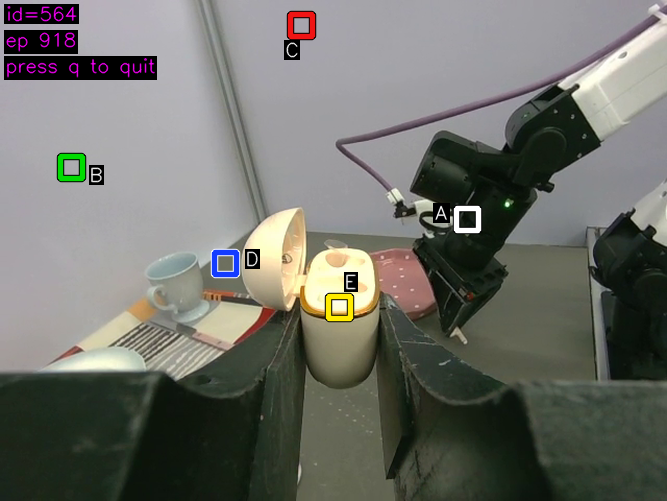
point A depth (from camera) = 438 millimeters
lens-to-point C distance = 779 millimeters
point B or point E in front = point E
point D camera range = 854 millimeters
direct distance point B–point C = 485 millimeters
